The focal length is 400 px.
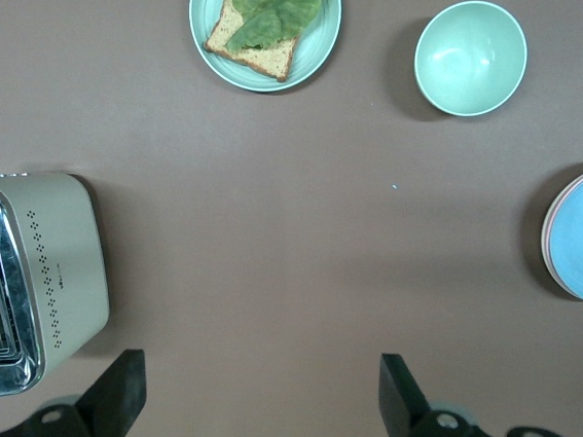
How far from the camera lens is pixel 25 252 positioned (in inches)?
17.00

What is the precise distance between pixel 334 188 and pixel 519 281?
30.0cm

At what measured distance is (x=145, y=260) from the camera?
0.597 m

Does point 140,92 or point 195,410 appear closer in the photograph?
point 140,92

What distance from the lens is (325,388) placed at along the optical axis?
613mm

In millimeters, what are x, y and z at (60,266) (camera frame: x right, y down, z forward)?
(-284, 59, 483)

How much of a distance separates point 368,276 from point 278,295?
137mm

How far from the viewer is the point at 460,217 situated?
1.853ft

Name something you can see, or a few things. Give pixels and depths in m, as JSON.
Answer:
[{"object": "pale pink plate", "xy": [545, 230], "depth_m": 0.534}]

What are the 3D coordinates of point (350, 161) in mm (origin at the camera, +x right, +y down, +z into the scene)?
(82, -79, 562)

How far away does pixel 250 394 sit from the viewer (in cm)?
62.1

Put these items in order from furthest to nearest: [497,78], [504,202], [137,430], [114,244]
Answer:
[137,430], [114,244], [504,202], [497,78]

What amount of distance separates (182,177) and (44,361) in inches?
11.29

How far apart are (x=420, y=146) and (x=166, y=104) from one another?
360mm

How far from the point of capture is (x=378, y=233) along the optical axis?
0.574 meters

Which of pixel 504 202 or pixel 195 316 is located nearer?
pixel 504 202

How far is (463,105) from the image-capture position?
52.5cm

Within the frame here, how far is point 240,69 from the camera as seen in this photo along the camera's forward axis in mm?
541
